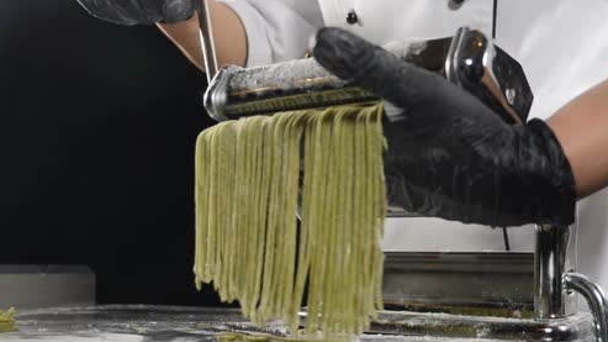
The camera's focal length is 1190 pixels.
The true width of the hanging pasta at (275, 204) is 137mm.
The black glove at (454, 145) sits 682mm from the camera.
